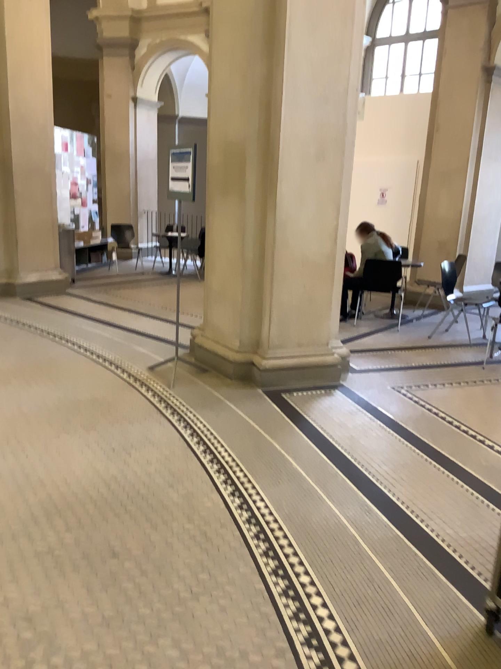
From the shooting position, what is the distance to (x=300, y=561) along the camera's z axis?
235 centimetres

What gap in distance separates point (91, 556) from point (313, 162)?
307 centimetres

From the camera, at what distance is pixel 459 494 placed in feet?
9.66

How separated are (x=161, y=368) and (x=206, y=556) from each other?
2530mm

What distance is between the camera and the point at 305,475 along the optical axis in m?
3.09

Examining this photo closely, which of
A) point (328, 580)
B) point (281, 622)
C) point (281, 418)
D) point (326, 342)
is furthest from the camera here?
point (326, 342)

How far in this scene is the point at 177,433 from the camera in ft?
11.6

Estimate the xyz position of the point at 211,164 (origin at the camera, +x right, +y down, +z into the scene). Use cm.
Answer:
(-33, -138, 458)

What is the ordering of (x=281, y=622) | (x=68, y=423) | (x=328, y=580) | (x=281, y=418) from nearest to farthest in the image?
1. (x=281, y=622)
2. (x=328, y=580)
3. (x=68, y=423)
4. (x=281, y=418)

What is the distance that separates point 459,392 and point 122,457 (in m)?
2.72

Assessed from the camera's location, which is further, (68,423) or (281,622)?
(68,423)

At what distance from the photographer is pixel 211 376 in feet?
15.2

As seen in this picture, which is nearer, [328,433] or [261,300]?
[328,433]

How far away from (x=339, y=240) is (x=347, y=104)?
3.42 feet

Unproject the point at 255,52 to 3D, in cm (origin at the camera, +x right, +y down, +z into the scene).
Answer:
(3, -206, 410)

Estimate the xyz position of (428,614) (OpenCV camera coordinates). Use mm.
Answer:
(662, 1055, 2090)

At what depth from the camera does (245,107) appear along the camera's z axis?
4.23m

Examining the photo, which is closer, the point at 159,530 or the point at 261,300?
the point at 159,530

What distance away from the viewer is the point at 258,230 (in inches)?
172

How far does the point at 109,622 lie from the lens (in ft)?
6.51

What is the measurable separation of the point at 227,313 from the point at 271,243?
735mm

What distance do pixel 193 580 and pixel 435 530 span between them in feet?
3.81

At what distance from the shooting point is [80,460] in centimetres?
314
